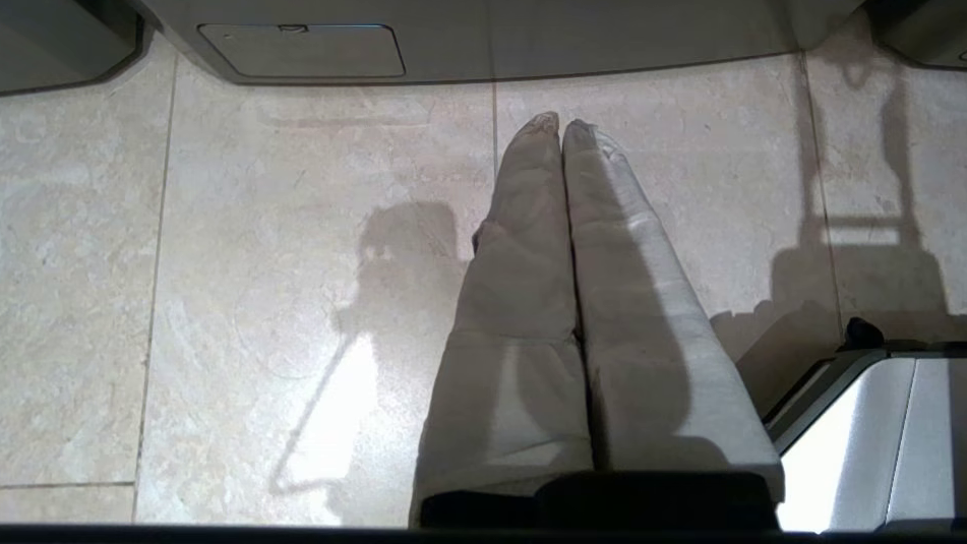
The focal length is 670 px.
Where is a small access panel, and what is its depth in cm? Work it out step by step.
Position in the image: (302, 51)
Endpoints: (217, 53), (400, 54)
Span in the image = √((400 - 217)² + (54 - 53)²) = 183 px
Physical span ≈ 16.4 cm
Distance = focal length · physical span / span in the image = 670 · 16.4 / 183 = 60.0 cm
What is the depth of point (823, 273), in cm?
66.3
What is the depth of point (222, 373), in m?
0.632
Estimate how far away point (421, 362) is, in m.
0.638
